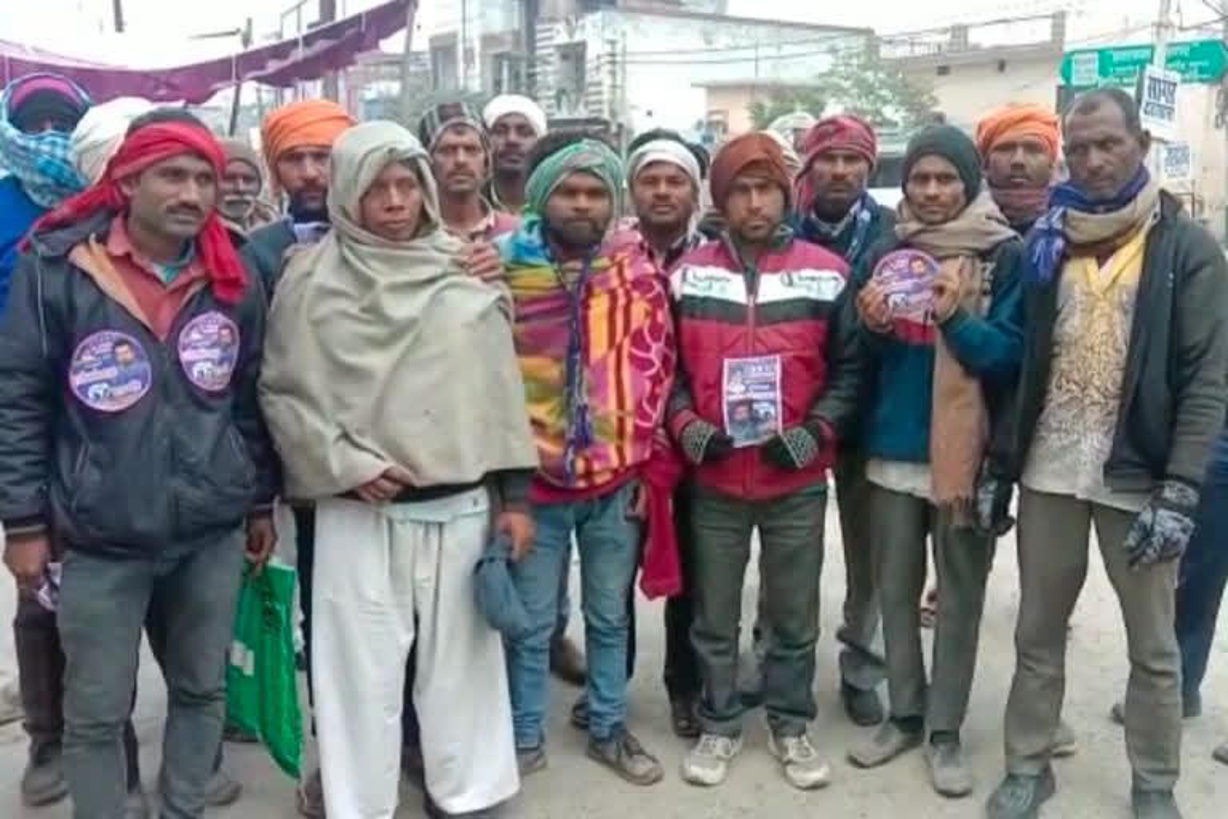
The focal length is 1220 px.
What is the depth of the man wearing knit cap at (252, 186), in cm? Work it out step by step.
Endpoints: (221, 138), (247, 235)
True size ≈ 33.0 cm
Apparent size = sqrt((247 - 221)^2 + (235 - 138)^2) = 100 px
Depth = focal length * true size / apparent size = 1220 * 33.0 / 100 = 402.6 cm
